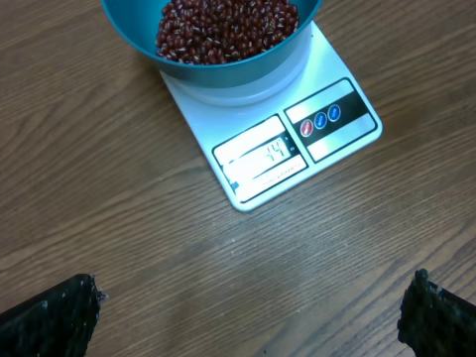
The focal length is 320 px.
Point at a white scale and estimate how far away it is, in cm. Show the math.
Location: (277, 127)
Opposite edges: (200, 145), (346, 65)
Apparent size = √((346 − 200)² + (145 − 65)²) = 166 px
Physical size ≈ 15.1 cm
Distance from the camera = focal length × physical size / apparent size = 320 × 15.1 / 166 = 29.1 cm
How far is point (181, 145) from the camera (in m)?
0.31
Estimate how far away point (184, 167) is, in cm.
30.0
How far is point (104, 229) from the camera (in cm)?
28.9
